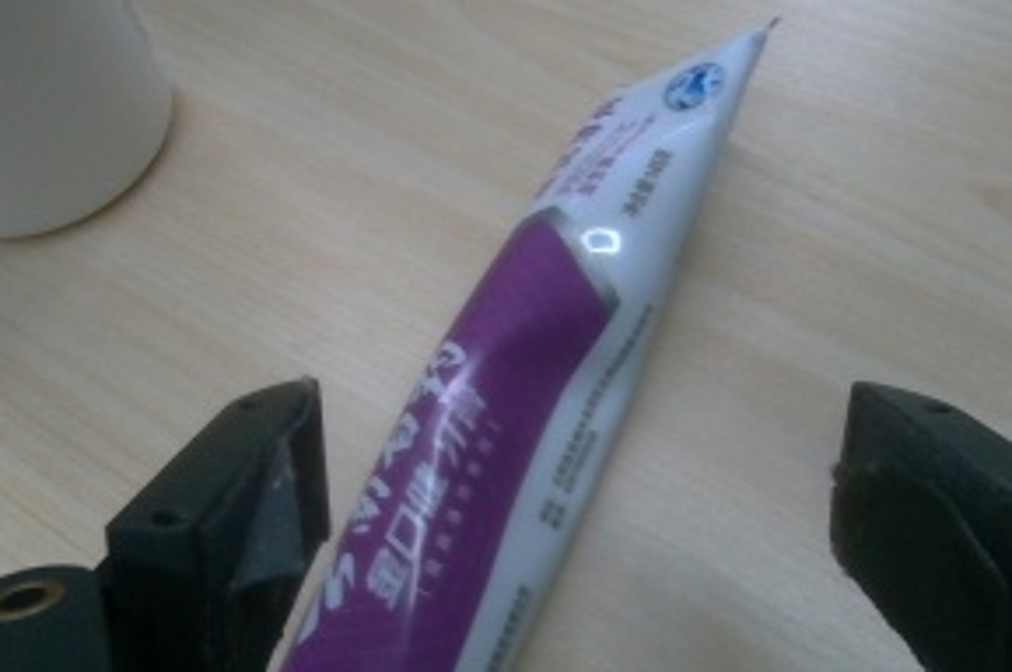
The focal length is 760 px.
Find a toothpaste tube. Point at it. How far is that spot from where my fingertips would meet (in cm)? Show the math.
Where the fingertips would meet: pixel (569, 432), depth: about 11.2 cm
Toothpaste tube: pixel (463, 523), depth: about 11.9 cm
Ahead = object depth - fingertip depth = 11.9 - 11.2 = 0.7 cm
Right of the fingertips: about -1.6 cm
Down from the fingertips: about 1.5 cm
Distance = sqrt(ahead^2 + right^2 + down^2) = sqrt(0.7^2 + (-1.6)^2 + 1.5^2) = 2.3 cm
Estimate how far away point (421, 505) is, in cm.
11.7
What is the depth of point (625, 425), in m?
0.152
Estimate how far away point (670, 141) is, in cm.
14.1
